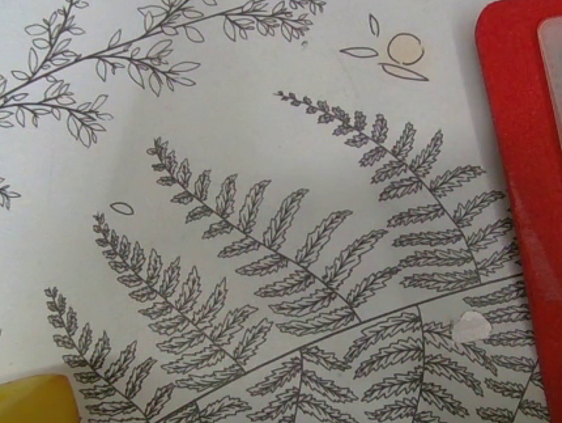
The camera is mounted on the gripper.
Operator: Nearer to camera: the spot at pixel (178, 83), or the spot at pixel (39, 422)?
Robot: spot at pixel (39, 422)
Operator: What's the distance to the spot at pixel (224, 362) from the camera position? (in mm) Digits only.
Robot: 102
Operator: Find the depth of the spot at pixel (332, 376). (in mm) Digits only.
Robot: 99
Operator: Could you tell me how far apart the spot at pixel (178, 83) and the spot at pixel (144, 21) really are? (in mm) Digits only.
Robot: 17
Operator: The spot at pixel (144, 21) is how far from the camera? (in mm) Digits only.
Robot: 114
